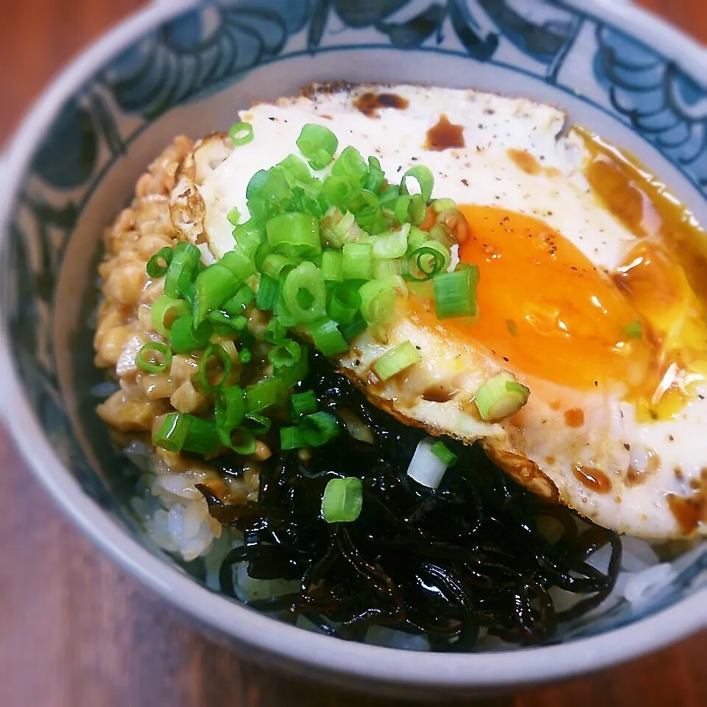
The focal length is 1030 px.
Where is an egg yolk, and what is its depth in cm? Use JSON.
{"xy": [548, 304], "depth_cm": 17.8}
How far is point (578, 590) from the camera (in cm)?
17.6
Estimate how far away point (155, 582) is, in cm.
14.3
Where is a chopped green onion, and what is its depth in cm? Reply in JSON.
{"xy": [305, 292], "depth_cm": 16.4}
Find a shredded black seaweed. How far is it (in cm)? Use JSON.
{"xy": [411, 540], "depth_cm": 17.0}
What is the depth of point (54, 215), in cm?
18.5
